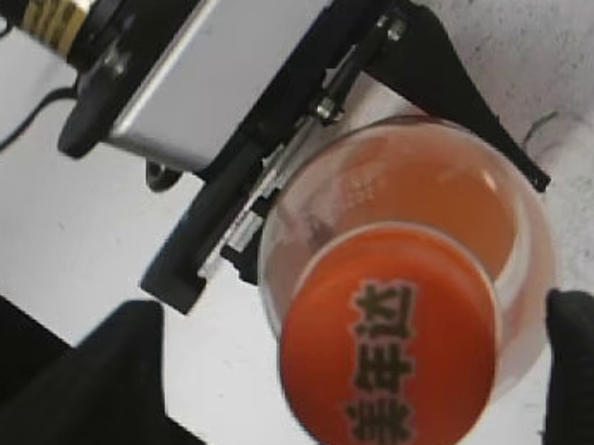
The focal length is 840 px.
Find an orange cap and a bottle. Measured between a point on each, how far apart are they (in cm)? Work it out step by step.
Orange cap: pixel (388, 335), depth: about 10.7 cm
Bottle: pixel (407, 263), depth: about 10.8 cm
Difference across the image: about 0.9 cm
Depth difference = 10.8 - 10.7 = 0.1 cm
Distance = sqrt(difference across the image^2 + depth difference^2) = sqrt(0.9^2 + 0.1^2) = 0.9 cm
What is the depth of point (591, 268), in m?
0.336
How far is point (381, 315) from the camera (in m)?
0.107
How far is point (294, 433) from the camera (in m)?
0.360
